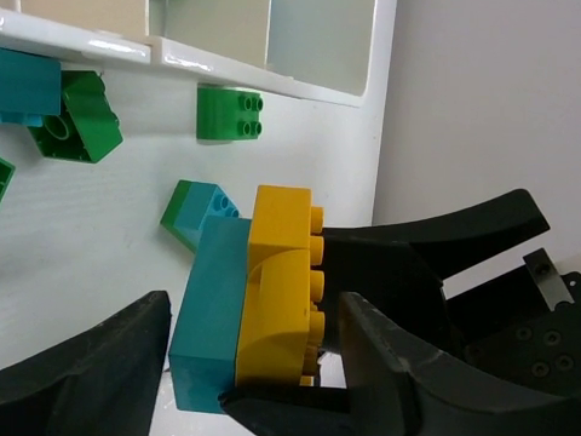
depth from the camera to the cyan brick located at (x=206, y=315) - 141 millimetres
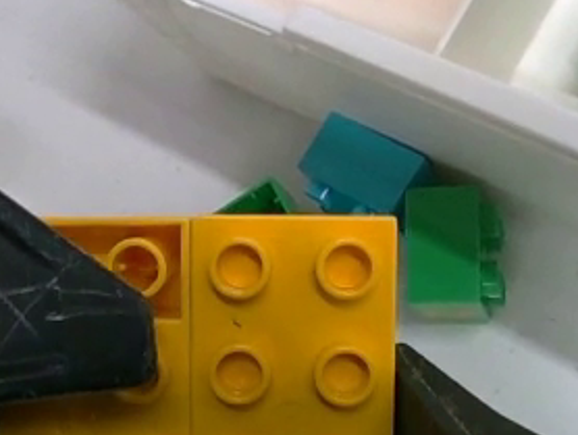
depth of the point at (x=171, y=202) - 282 millimetres
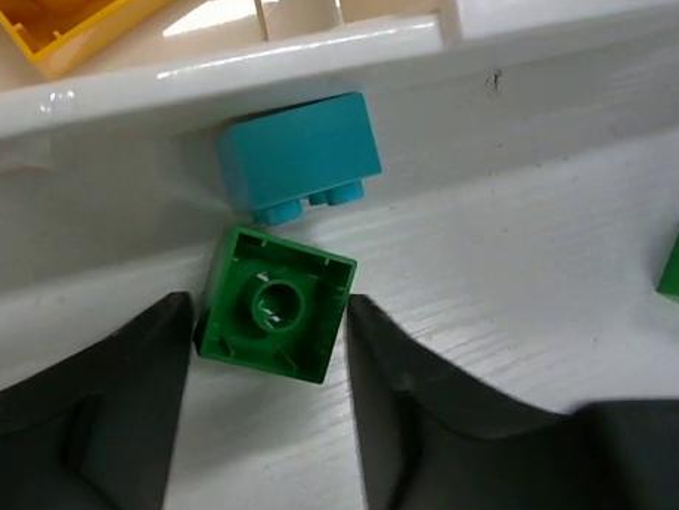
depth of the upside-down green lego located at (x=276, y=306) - 141 millimetres
